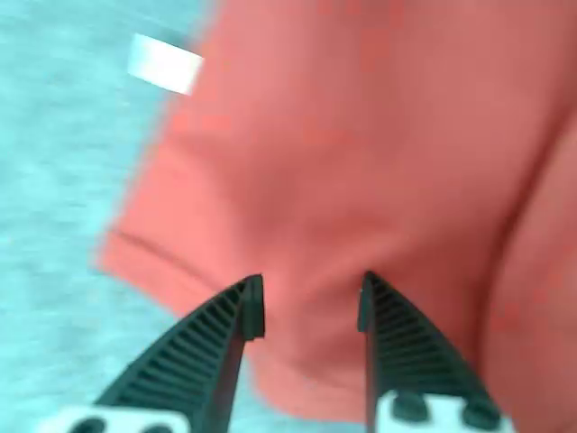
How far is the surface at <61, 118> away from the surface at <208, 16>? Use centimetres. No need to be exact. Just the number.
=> 7
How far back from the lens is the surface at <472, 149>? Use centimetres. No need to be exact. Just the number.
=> 14
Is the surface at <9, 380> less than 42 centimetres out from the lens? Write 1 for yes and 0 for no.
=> 1
